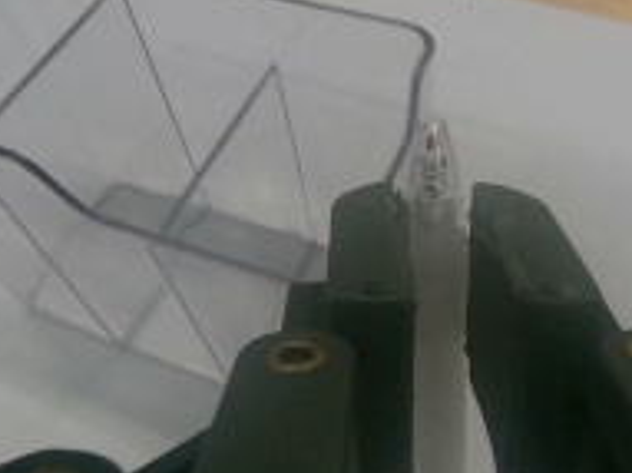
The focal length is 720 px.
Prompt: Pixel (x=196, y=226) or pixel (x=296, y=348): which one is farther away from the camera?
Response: Pixel (x=196, y=226)

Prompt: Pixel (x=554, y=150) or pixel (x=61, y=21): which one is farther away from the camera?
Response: Pixel (x=554, y=150)

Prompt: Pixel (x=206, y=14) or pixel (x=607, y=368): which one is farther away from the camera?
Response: Pixel (x=206, y=14)

